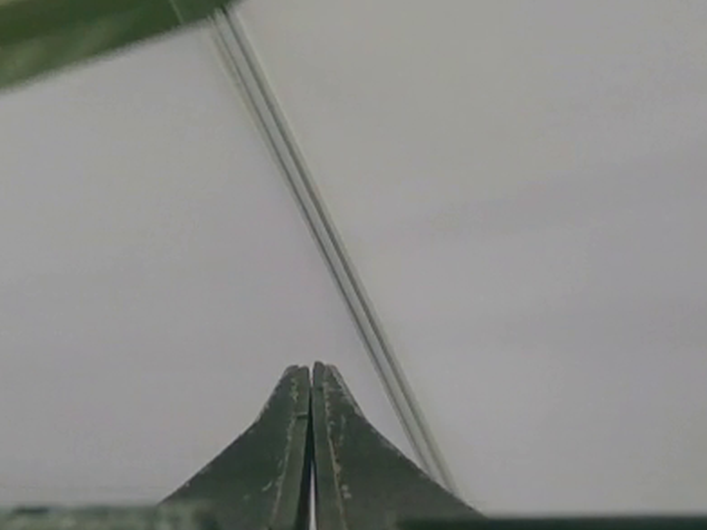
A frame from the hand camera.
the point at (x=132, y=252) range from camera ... 89.8cm
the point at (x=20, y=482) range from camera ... 77.7cm
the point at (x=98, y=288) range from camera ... 86.2cm
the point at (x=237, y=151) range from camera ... 101.7cm
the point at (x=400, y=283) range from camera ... 104.6cm
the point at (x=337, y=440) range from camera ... 9.9cm
